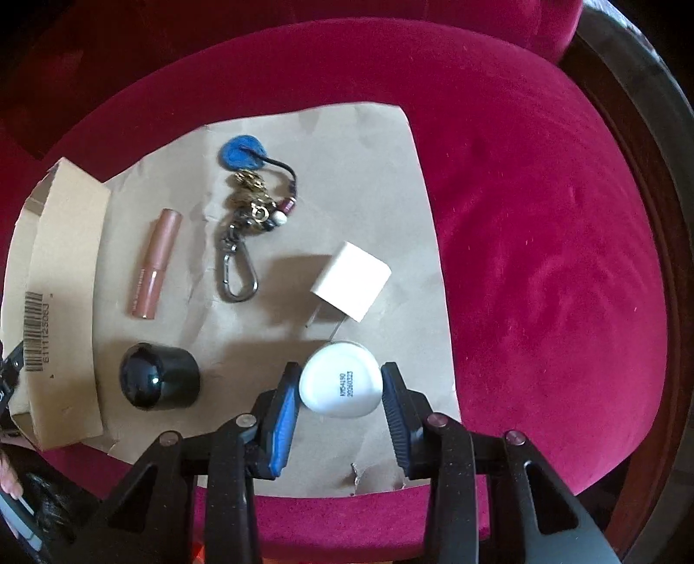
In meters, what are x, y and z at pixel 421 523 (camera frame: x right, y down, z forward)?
(0.051, 0.146, 0.123)

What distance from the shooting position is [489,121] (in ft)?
0.488

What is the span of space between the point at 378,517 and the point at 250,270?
0.561ft

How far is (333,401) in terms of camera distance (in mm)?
101

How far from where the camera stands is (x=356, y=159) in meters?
0.145

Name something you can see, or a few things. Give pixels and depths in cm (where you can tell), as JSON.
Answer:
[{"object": "barcode", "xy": [33, 332]}, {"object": "white round case", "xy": [334, 391], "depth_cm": 10.1}, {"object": "pink lip gloss tube", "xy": [156, 260], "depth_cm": 13.5}, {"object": "carabiner", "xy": [252, 217], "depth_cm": 14.0}, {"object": "white charger cube", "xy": [351, 282], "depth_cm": 11.8}, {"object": "black jar", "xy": [158, 382], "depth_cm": 10.6}]

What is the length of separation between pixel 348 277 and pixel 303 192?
6.4cm

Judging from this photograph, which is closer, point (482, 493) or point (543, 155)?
point (482, 493)

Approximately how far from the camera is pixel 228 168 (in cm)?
14.6

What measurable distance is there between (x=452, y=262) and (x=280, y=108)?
160mm

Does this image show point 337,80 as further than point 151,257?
Yes

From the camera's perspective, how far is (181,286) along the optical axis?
0.144 metres

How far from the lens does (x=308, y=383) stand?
0.332ft

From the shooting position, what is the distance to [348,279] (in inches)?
4.64

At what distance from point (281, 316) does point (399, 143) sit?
0.423ft

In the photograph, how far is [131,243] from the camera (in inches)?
5.83

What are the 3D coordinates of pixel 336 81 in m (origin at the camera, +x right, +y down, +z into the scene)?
(-0.005, -0.170, 0.154)
